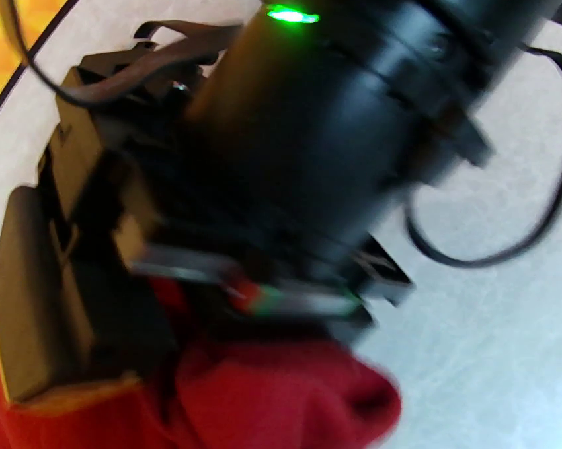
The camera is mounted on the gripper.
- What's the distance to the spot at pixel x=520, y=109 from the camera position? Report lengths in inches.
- ~7.3 in.
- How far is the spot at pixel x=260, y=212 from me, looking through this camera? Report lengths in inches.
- ~3.5 in.
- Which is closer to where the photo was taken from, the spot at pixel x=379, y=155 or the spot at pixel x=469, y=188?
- The spot at pixel x=379, y=155.
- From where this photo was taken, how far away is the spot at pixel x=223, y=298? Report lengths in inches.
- ~3.4 in.
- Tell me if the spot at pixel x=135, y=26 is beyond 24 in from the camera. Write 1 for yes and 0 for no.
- 0
